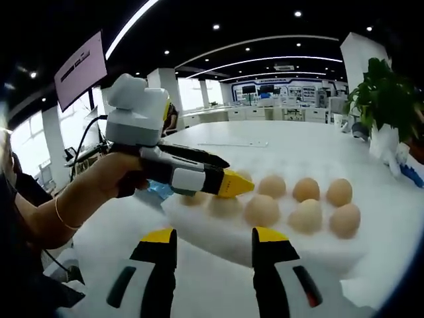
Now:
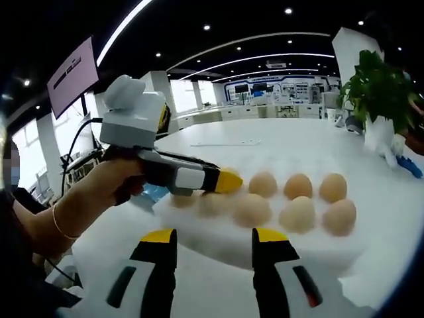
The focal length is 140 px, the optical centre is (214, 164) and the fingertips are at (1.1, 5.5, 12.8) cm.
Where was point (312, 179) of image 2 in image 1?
[320, 183]
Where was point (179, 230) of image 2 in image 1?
[184, 229]
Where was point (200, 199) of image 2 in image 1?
[210, 198]
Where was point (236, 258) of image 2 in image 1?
[242, 257]
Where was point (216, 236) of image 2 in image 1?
[225, 235]
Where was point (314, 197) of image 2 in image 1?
[321, 200]
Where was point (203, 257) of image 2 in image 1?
[209, 255]
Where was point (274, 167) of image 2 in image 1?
[283, 170]
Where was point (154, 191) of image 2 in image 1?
[162, 188]
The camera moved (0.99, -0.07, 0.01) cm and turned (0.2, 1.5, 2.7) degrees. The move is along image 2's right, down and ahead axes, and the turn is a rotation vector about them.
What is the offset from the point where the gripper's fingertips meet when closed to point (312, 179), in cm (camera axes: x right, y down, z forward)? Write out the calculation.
In image 1: (320, 183)
Lens distortion: too large to triangulate
Depth by eye ≈ 18.1 cm
Right of the camera ≈ 15.5 cm
Down from the camera ≈ 2.4 cm
From the fingertips = (right, down, depth) - fingertips = (15.5, 2.4, 18.1) - (1.1, 5.5, 12.8) = (14.4, -3.1, 5.3) cm
Is that point where the fingertips would close? no
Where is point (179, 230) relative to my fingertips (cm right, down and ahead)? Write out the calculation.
In image 1: (184, 229)
Lens distortion: small
Corrected for the turn = (184, 229) rotated by (-0.2, -1.5, -2.7) degrees = (183, 231)
Shift in x = 183 - 179 = 4 px, too small to triangulate
Depth by eye ≈ 17.2 cm
Right of the camera ≈ -4.8 cm
Down from the camera ≈ 9.0 cm
From the fingertips = (right, down, depth) - fingertips = (-4.8, 9.0, 17.2) - (1.1, 5.5, 12.8) = (-5.9, 3.5, 4.4) cm
Is that point where the fingertips would close? no
